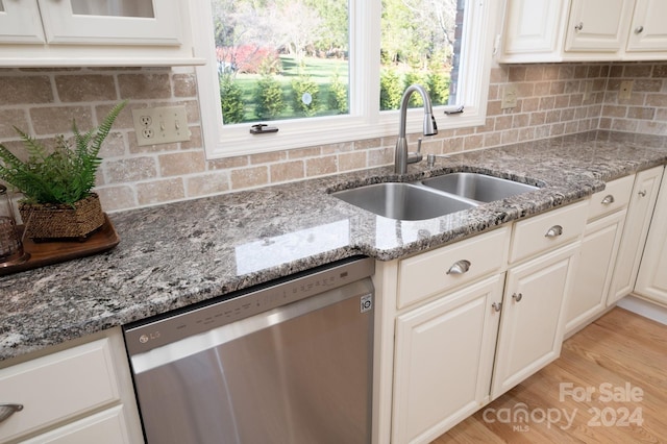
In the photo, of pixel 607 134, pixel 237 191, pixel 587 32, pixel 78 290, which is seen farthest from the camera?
pixel 607 134

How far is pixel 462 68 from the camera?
2.16 metres

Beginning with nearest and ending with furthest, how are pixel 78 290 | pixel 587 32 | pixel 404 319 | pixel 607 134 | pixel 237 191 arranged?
pixel 78 290 → pixel 404 319 → pixel 237 191 → pixel 587 32 → pixel 607 134

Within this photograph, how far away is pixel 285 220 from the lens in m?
1.28

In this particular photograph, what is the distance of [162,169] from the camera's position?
1392 millimetres

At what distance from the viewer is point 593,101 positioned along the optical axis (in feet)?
8.99

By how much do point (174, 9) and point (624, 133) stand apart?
9.12ft

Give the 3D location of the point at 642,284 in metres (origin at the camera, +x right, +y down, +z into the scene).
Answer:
(1.70, 0.34, 2.30)

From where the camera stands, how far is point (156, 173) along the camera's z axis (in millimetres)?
1385

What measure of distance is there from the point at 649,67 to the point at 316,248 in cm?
264

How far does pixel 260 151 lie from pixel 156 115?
378 millimetres

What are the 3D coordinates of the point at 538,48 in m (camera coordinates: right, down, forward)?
(0.99, -0.84, 2.02)

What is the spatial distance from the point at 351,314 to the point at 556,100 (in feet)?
6.95

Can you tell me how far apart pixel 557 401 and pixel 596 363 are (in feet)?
1.28

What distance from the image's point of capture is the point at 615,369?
77.8 inches

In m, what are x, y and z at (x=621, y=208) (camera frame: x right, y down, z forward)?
(1.37, -0.06, 1.99)

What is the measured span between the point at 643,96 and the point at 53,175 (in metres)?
3.12

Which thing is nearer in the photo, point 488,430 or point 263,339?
point 263,339

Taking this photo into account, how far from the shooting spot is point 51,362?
773 mm

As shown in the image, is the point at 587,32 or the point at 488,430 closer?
the point at 488,430

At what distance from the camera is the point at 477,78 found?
2.13 m

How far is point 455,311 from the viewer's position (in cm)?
135
